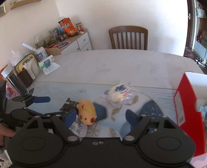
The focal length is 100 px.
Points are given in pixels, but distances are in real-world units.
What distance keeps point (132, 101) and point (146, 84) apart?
9.3cm

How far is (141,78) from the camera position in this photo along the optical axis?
0.35 meters

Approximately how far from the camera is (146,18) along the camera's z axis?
76.3 cm

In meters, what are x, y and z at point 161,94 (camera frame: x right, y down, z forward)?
(0.202, 0.019, 0.280)

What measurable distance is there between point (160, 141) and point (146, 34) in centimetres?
110.4

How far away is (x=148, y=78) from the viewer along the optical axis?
1.118ft

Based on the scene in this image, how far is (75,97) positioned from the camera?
0.35m

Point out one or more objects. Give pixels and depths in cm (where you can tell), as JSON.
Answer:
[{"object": "red box", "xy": [187, 103]}, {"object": "yellow spotted toy", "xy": [88, 112], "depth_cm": 24.2}, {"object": "cluttered sideboard", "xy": [64, 42], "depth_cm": 83.9}]

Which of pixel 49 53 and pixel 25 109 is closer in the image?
pixel 25 109

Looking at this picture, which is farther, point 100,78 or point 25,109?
point 100,78

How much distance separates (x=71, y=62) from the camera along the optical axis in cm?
55.1

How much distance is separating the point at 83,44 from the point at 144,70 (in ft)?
2.92

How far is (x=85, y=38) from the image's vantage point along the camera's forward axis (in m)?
1.05

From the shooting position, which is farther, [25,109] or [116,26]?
[116,26]

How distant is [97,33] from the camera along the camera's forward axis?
107.7 cm

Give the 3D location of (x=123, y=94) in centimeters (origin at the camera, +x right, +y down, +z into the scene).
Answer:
(5.9, 1.7, 25.9)

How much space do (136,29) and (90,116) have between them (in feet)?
3.41

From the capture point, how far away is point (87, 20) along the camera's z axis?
965 millimetres
